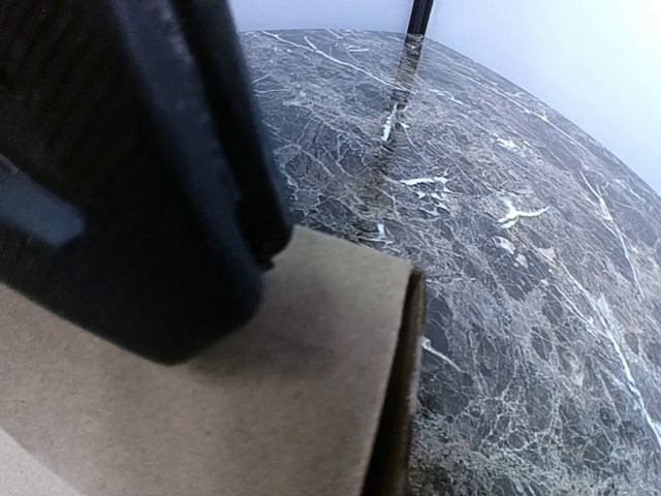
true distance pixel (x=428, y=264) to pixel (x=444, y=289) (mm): 18
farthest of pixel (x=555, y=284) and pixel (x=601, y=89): pixel (x=601, y=89)
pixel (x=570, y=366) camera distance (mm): 145
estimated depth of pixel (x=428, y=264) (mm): 182
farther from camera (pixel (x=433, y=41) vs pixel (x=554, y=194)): pixel (x=433, y=41)
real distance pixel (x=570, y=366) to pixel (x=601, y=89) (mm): 482
